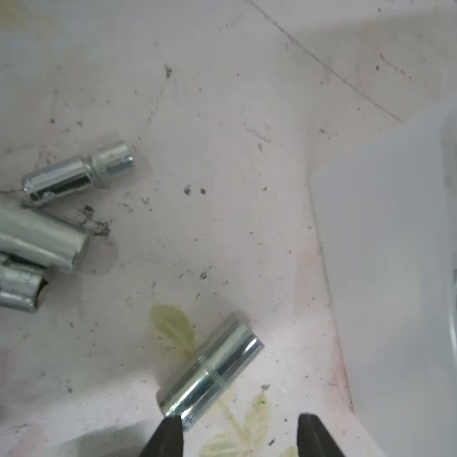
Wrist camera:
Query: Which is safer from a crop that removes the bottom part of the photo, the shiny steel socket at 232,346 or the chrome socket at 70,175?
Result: the chrome socket
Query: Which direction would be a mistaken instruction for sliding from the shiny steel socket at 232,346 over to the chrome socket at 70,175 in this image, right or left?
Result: right
